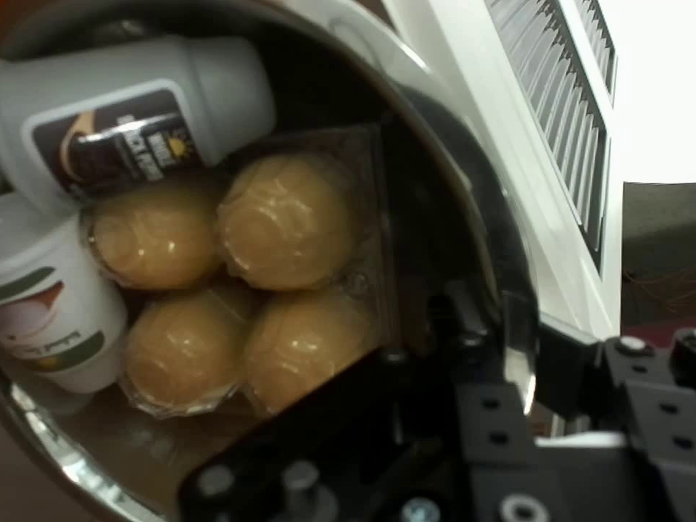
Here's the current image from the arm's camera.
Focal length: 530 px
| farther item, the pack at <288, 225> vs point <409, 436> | the pack at <288, 225> |
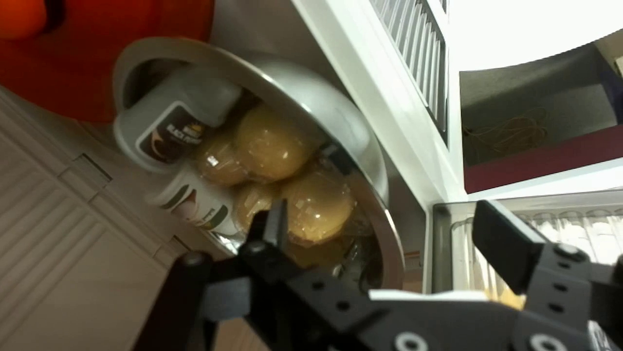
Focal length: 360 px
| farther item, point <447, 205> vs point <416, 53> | point <416, 53> |
